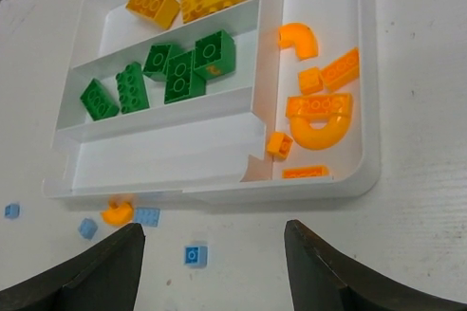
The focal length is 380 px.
**Question:** In the real world, how wide is the orange curved lego seen at (295, 35)? Report lengths in inches.
**Answer:** roughly 1.2 inches

**Question:** Checking: how far is the light blue brick seen at (147, 216) from my camera right now? Report lengths in inches.
**Answer:** roughly 13.9 inches

